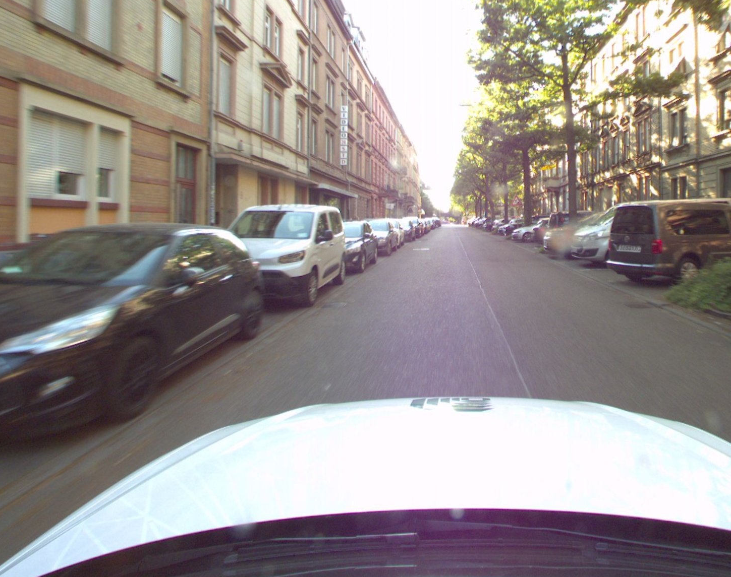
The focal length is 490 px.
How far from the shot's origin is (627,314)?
7.32m

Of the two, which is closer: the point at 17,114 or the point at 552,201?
the point at 17,114

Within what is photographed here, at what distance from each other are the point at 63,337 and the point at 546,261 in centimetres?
1521

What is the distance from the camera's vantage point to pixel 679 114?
22.2 meters

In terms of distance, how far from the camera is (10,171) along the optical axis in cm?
963

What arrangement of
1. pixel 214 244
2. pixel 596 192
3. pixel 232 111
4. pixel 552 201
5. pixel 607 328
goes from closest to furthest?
pixel 214 244 → pixel 607 328 → pixel 232 111 → pixel 596 192 → pixel 552 201

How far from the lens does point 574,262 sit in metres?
15.4

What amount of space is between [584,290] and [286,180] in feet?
55.6

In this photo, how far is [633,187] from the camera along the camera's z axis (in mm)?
28867

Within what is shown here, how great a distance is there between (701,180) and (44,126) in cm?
2462

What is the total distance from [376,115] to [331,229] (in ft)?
139

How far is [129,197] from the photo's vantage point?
1289 cm

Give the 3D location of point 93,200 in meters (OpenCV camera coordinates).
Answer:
(-5.77, -1.99, 11.58)

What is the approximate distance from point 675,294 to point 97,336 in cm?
835

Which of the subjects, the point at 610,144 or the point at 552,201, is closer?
the point at 610,144

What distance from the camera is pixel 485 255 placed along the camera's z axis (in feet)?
61.6

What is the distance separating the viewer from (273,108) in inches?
844

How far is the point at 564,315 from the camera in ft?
24.0

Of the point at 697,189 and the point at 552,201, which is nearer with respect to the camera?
the point at 697,189

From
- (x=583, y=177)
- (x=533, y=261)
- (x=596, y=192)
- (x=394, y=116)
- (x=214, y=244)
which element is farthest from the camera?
(x=394, y=116)

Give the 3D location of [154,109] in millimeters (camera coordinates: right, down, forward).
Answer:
(-5472, -4761, 13506)

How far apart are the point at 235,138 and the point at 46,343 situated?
15.6 metres

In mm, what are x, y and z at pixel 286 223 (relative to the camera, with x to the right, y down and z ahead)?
(-1793, -1580, 12063)
